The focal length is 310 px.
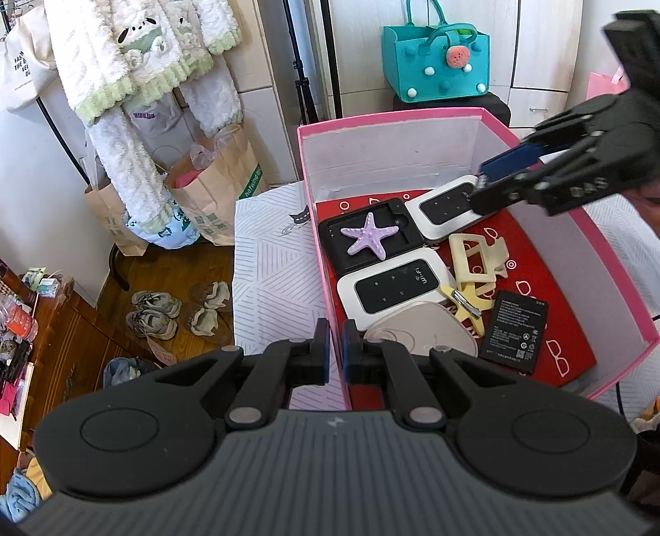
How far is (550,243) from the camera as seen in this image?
22.3 cm

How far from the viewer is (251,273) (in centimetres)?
30.3

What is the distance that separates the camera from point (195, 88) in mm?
800

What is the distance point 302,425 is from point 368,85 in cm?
101.9

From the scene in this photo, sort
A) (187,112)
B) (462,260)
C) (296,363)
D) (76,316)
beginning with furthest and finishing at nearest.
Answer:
(187,112), (76,316), (462,260), (296,363)

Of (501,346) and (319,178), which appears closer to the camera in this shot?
(501,346)

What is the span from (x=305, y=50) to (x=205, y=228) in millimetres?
756

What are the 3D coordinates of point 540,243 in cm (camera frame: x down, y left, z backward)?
(-1.0, -19.4, -23.9)

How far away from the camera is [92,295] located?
38.12 inches

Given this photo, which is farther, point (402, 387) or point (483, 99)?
point (483, 99)

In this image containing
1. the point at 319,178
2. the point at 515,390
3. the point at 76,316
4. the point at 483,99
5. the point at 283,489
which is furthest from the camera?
the point at 483,99

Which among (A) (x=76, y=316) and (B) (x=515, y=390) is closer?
(B) (x=515, y=390)

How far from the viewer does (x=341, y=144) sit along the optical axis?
0.297 meters

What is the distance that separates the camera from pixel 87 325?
0.602 m

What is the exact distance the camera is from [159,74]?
0.506m

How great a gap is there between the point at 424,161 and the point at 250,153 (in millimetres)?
805

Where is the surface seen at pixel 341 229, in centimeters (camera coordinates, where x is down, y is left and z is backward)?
(-2.4, -0.9, -29.6)

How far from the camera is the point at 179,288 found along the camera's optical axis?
1.101 metres

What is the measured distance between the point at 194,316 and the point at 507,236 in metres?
0.986

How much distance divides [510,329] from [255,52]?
1049 millimetres

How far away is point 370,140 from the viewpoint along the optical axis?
0.297m

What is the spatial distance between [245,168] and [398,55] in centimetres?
58.7

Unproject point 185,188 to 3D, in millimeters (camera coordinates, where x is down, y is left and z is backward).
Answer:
(-186, 418, -791)
